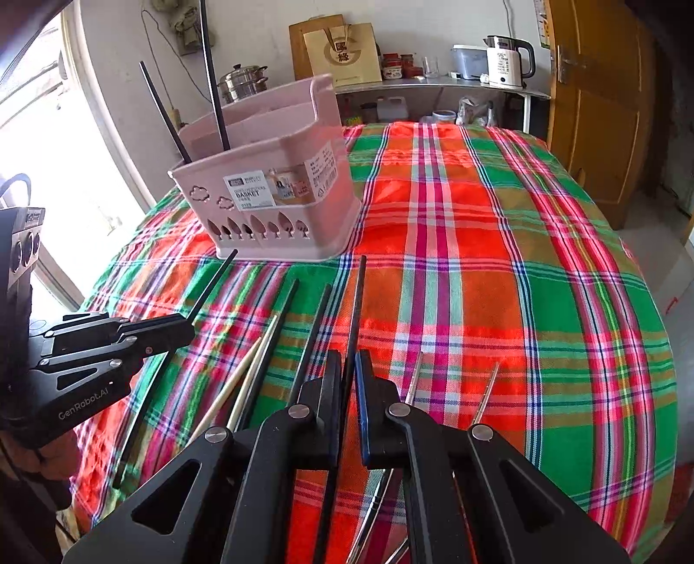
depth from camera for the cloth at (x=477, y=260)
18.5 centimeters.
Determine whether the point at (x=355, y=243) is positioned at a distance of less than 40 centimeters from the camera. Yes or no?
Yes.
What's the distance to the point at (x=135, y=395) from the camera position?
17.0 centimeters.
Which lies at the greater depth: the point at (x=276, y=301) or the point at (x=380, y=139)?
The point at (x=380, y=139).
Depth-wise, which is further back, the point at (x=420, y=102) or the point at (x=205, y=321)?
The point at (x=420, y=102).
